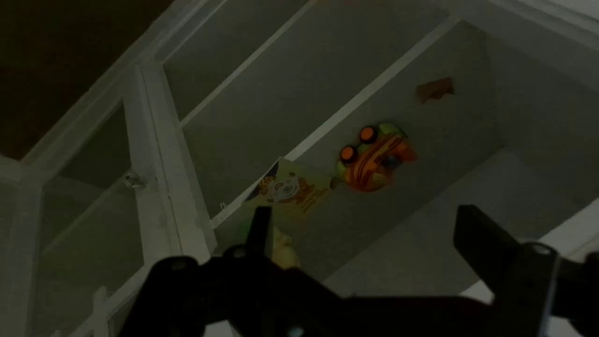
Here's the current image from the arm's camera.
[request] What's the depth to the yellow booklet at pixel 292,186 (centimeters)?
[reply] 55.3 centimeters
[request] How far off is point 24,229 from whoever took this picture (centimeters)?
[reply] 85.4 centimeters
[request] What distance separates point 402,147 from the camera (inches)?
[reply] 20.3 inches
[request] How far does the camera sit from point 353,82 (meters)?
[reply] 0.825 meters
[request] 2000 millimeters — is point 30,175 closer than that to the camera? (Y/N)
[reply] Y
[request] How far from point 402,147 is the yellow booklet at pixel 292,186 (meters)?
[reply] 0.181 meters
